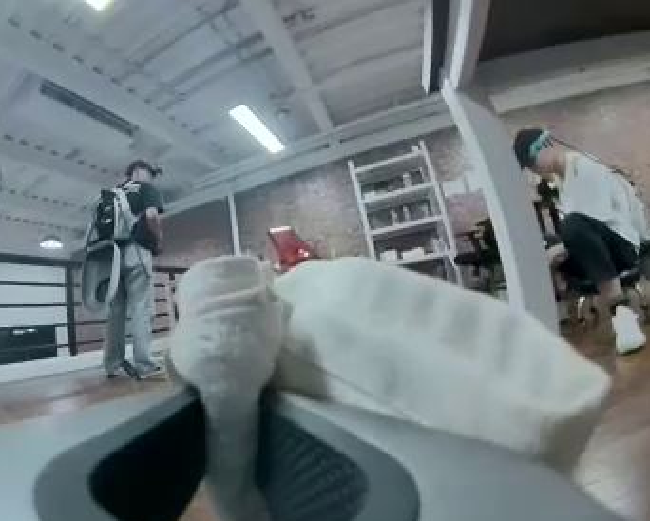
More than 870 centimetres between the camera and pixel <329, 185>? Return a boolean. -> false
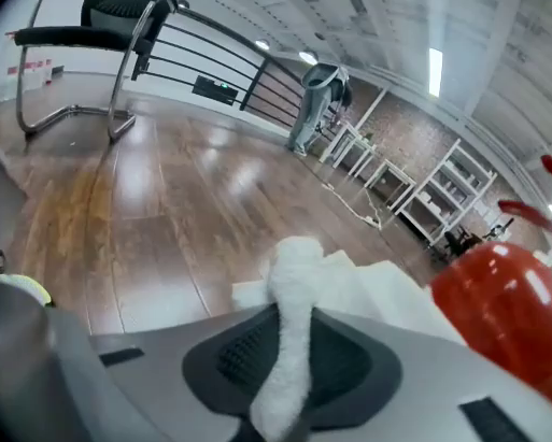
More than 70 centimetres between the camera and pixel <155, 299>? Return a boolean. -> false
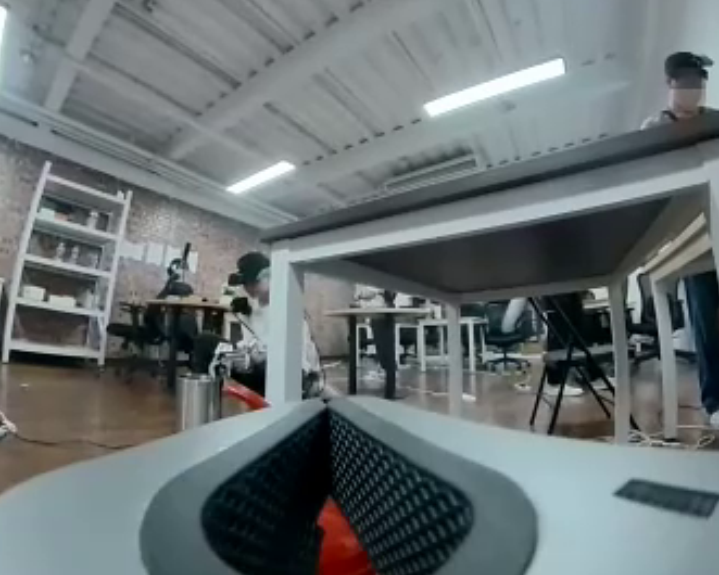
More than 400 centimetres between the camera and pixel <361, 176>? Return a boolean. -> true
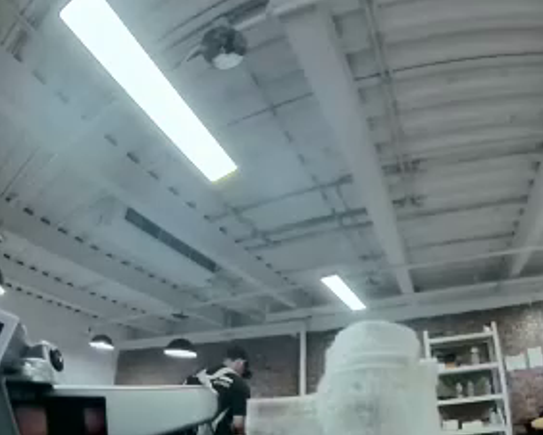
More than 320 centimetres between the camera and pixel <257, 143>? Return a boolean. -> false
